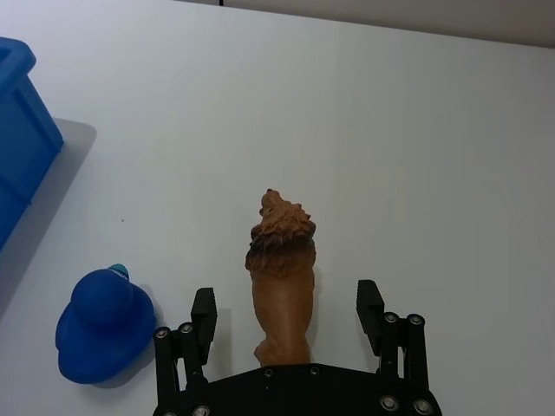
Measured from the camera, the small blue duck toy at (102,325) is 154 mm away.
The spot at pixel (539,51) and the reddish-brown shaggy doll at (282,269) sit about 430 mm from each other.
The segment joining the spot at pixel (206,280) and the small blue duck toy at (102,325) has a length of 64 mm.
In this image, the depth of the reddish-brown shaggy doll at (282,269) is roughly 151 mm.
